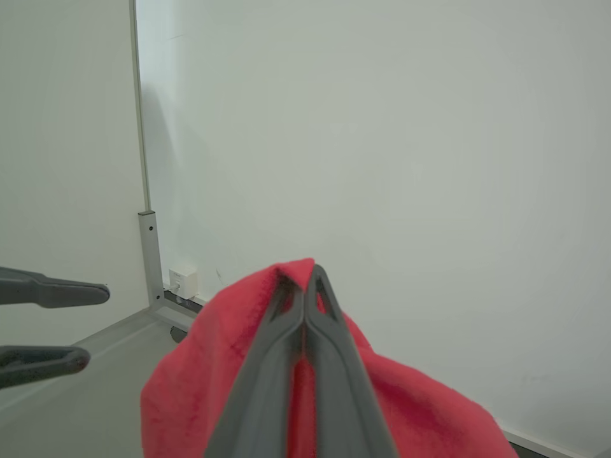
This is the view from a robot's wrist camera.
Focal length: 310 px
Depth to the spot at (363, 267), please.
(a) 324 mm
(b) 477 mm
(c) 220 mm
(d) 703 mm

(d) 703 mm

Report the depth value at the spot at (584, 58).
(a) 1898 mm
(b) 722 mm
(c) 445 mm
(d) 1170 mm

(c) 445 mm

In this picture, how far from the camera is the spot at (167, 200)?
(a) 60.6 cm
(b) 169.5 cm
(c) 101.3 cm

(c) 101.3 cm

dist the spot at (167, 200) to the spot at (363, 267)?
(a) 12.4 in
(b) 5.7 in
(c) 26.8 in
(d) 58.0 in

(c) 26.8 in

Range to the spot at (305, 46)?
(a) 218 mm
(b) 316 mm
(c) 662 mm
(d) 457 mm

(c) 662 mm

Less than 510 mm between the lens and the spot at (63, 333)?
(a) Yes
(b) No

(b) No

